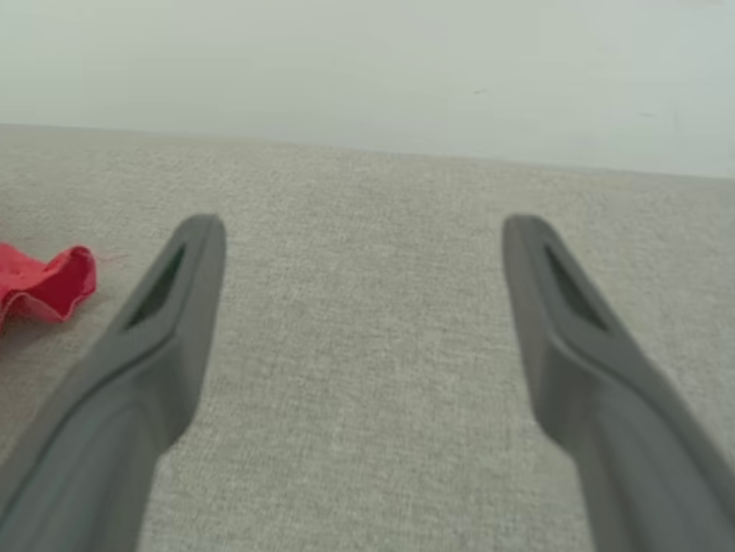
The depth of the spot at <384, 124> is 62.0 centimeters.
Of the spot at <231, 525> and the spot at <335, 72>, the one farther from the camera is the spot at <335, 72>.
The spot at <350, 354> sits 27.6 centimeters from the camera.
Relative to the camera, the spot at <298, 374> sits at a depth of 26.9 centimeters.
